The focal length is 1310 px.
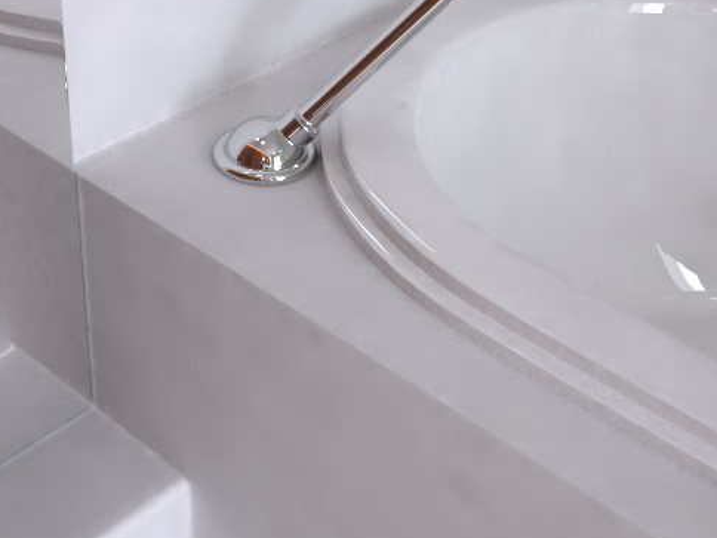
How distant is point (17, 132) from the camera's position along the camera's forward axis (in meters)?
1.25

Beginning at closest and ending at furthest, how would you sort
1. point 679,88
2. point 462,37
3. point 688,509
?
point 688,509
point 462,37
point 679,88

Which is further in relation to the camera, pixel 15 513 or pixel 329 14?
pixel 329 14

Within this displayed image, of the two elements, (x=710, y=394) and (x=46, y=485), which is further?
(x=46, y=485)

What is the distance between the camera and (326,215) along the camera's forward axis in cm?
131

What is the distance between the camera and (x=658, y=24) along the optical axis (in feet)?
5.58

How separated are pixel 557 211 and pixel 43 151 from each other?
0.75m

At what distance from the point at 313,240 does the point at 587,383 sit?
1.02 feet

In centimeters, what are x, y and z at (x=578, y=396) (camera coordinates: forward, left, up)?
(111, -18, -10)

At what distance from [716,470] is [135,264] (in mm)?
609

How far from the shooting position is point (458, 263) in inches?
47.3

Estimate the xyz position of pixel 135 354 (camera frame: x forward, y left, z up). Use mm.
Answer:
(1423, 241, -92)

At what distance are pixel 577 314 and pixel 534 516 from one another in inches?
7.1

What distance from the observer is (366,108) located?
1.41 meters

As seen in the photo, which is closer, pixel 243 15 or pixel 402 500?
pixel 402 500

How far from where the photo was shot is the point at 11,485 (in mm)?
1438

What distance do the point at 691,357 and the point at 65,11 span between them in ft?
2.18

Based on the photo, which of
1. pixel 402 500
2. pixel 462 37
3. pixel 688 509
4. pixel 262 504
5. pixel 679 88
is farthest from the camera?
pixel 679 88

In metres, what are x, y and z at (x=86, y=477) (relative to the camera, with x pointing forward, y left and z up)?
(1.45, 0.30, -0.23)

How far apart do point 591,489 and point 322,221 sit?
15.9 inches

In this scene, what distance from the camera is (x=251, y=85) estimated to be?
1.51 m

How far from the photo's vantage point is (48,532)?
4.56 feet

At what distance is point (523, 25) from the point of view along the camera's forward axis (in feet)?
5.37
